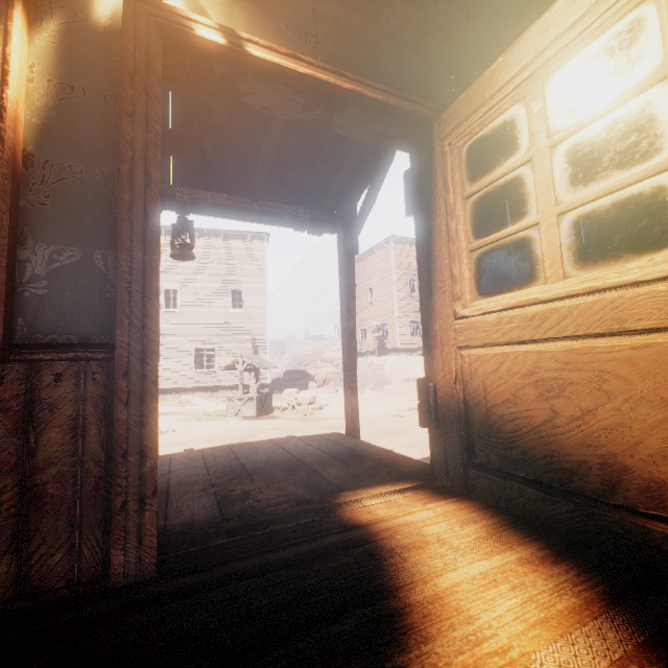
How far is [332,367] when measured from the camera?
2858cm

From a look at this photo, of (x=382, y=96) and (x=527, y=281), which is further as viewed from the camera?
(x=527, y=281)

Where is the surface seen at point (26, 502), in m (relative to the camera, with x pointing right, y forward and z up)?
(-1.02, 1.11, -0.56)

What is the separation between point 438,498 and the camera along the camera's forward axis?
1.83 metres

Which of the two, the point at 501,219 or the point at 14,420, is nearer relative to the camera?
the point at 14,420

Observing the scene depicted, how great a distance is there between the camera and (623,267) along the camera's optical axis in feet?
3.87

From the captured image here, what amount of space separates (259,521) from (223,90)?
219cm

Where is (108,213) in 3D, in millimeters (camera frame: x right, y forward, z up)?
(-901, 1331, 480)

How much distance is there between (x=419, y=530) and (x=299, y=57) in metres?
2.31

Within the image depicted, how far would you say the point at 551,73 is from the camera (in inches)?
56.1

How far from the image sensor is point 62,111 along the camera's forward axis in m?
1.30

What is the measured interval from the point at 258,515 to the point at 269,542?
18 centimetres

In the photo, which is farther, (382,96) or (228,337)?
(228,337)

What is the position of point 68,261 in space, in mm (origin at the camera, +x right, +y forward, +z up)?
(-1001, 1259, 273)

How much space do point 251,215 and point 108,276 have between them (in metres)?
2.59

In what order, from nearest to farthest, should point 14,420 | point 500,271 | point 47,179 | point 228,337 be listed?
point 14,420 → point 47,179 → point 500,271 → point 228,337

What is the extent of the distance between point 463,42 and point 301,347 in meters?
67.7

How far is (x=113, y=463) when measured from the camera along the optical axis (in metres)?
1.19

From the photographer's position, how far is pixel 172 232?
11.2 feet

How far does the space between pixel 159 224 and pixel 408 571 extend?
1593 mm

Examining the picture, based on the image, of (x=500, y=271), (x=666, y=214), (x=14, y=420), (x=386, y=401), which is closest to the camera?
(x=14, y=420)

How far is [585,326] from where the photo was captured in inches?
50.2

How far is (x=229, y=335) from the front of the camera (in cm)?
2184
